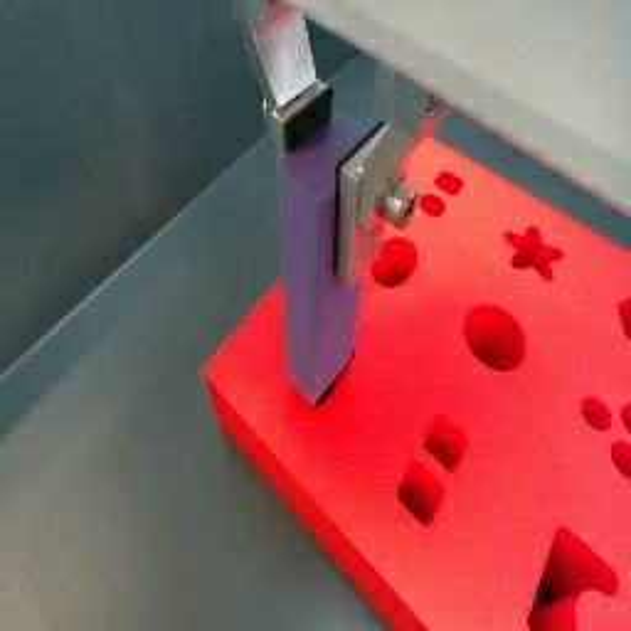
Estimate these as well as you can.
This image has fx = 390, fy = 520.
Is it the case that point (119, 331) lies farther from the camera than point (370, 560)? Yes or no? Yes.
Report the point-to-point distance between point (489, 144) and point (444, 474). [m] Approximately 0.304 meters.
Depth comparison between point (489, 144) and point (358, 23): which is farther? Point (489, 144).
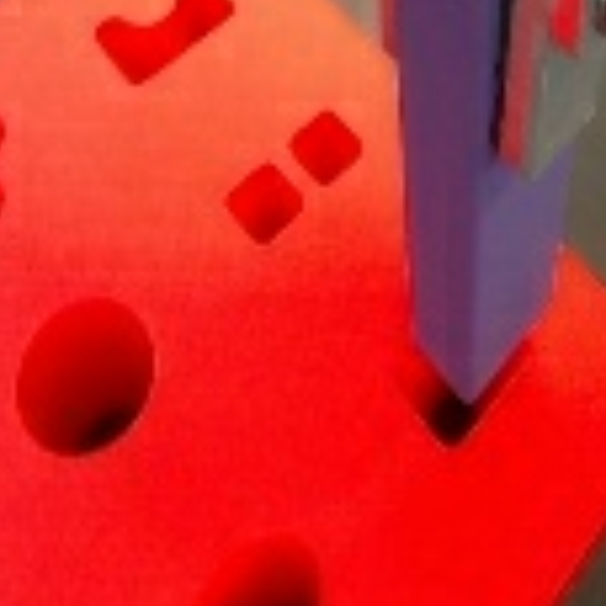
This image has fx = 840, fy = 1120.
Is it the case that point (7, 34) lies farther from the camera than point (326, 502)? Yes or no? Yes.
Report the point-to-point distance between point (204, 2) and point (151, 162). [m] Approximately 0.062 meters.
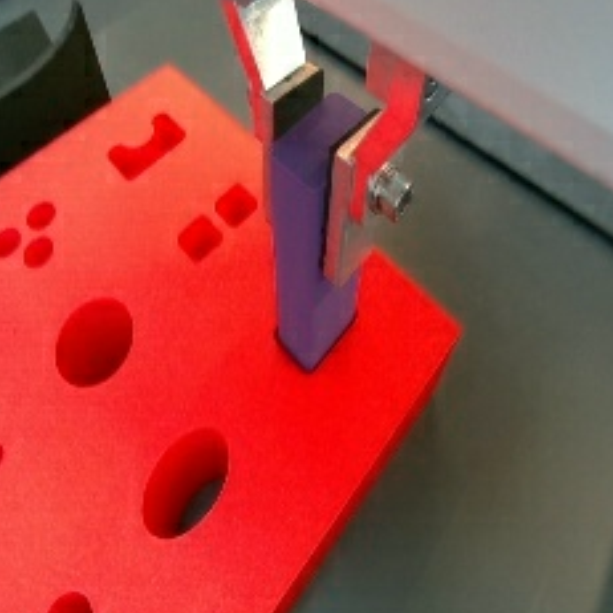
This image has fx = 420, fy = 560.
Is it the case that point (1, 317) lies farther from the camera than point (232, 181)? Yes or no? No.
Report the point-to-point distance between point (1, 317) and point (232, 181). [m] Approximately 0.124 meters.
